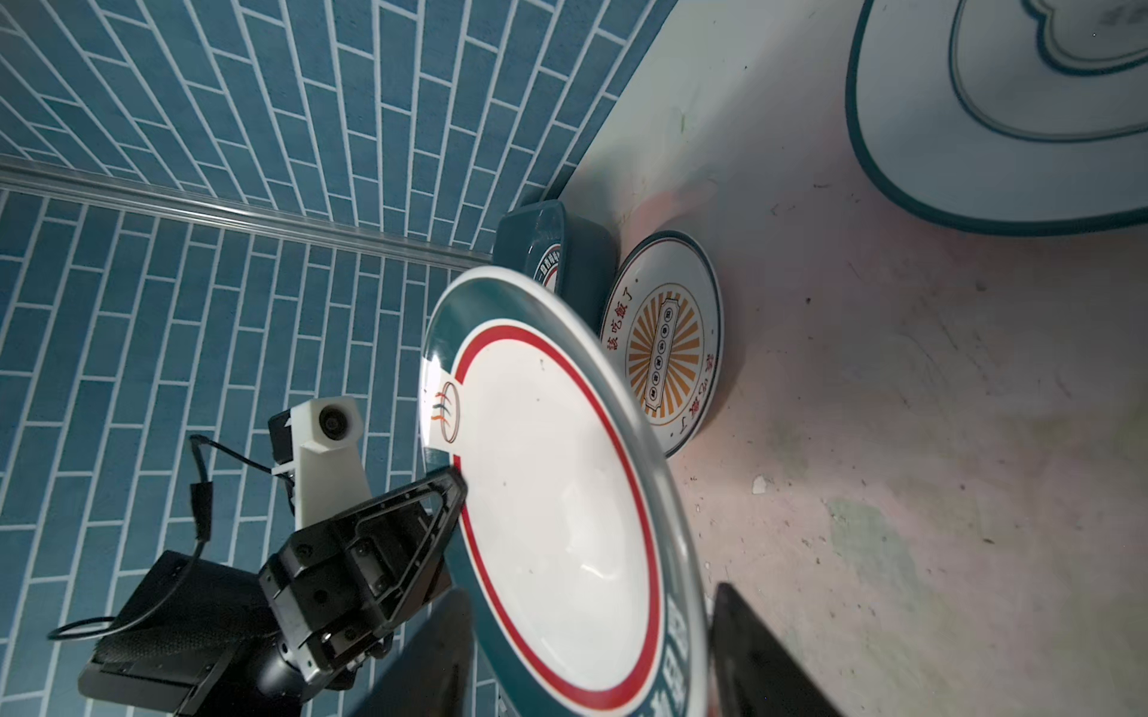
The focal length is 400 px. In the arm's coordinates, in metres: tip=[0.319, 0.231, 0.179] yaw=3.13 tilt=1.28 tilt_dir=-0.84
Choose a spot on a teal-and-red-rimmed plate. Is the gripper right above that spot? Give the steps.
Teal-and-red-rimmed plate: pixel (571, 561)
Going straight down, the gripper lands at: (668, 597)
Offset right in the picture ≈ -0.064 m
Offset up in the picture ≈ 0.002 m
Picture right, in the arm's axes = (cos(yaw), sin(yaw)) = (cos(3.13), sin(3.13)) = (-1.000, 0.012)
Picture up, in the arm's axes = (-sin(yaw), cos(yaw)) = (-0.012, -1.000)
Move = offset right * picture right + offset up * picture up = -0.064 * (-1.000, 0.012) + 0.002 * (-0.012, -1.000) = (0.064, -0.003) m
Goal = tip + move = (0.319, 0.231) + (0.064, -0.003) = (0.383, 0.228) m
Length of the move = sqrt(0.064^2 + (-0.003)^2) = 0.064 m
Lined up (within 0.02 m)? 0.064 >= 0.02, so no
